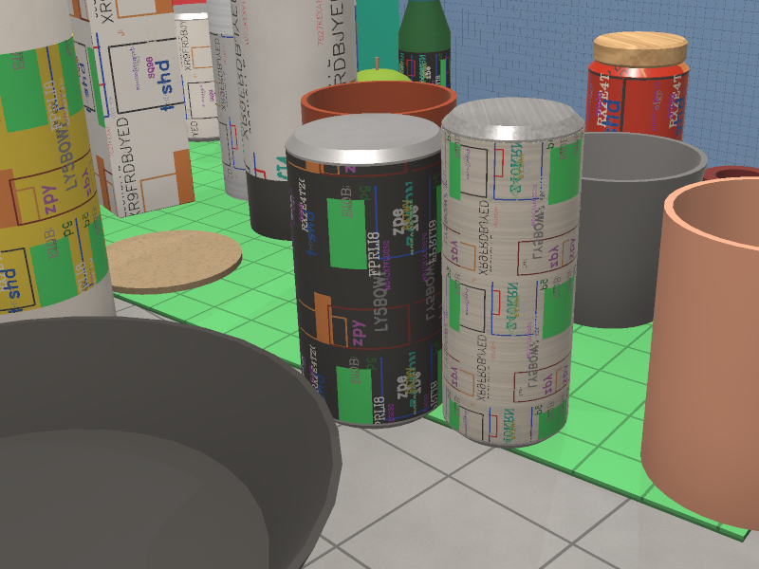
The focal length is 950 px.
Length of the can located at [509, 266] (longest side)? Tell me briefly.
13.8 centimeters or so.

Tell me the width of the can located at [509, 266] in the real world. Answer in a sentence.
I'd say 5.1 centimeters.

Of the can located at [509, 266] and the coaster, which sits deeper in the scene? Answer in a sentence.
That's the coaster.

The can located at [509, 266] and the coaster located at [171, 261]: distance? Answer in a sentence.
My estimate is 28.3 centimeters.

